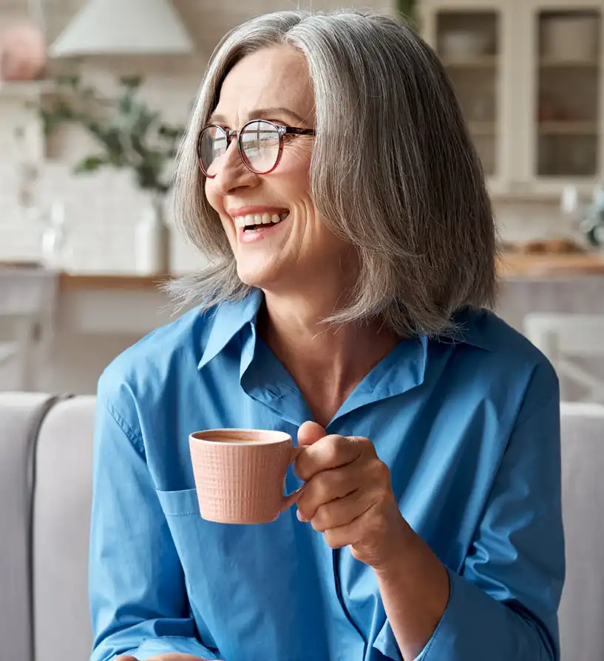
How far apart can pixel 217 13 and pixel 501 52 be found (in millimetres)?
1721

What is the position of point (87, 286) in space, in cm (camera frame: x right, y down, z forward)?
(-68, -14, 295)

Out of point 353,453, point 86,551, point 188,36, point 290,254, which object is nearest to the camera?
point 353,453

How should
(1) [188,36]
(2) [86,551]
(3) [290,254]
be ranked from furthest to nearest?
1. (1) [188,36]
2. (2) [86,551]
3. (3) [290,254]

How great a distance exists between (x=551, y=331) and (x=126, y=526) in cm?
160

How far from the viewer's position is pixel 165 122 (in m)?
5.71

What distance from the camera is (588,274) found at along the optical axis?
270 cm

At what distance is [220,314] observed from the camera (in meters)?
1.16

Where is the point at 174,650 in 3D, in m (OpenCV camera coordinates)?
(-0.14, 0.35, 1.02)

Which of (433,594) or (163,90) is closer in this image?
(433,594)

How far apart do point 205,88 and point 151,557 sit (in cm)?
55

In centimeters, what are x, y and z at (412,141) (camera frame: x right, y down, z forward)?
(12, -21, 102)

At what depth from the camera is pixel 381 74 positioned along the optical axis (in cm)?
100

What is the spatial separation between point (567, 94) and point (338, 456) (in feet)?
17.3

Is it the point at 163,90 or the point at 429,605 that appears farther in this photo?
the point at 163,90

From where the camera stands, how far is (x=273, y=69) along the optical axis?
40.3 inches

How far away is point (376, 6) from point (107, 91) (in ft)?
5.59

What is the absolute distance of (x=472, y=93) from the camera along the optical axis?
5613mm

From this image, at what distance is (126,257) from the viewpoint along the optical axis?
18.7 feet

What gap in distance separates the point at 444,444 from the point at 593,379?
1.50 meters

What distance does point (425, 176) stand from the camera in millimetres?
1028

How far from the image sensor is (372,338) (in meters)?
1.13

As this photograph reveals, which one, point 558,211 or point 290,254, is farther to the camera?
point 558,211
